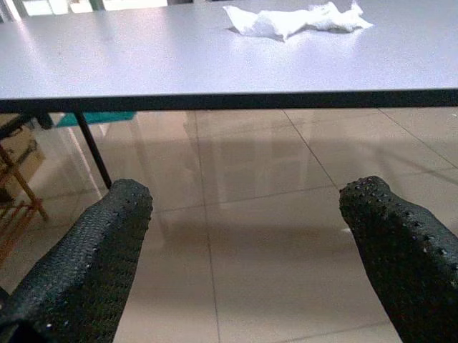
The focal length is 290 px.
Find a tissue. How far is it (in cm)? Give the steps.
Pixel: (293, 19)
Edge pixels: (233, 25), (364, 19)
Apparent size = sqrt((364 - 233)^2 + (25 - 19)^2) = 131 px
Physical size: about 19.7 cm
Distance = focal length * physical size / apparent size = 290 * 19.7 / 131 = 43.6 cm
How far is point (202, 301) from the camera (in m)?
0.806
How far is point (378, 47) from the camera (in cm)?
34.8
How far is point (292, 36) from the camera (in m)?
0.417
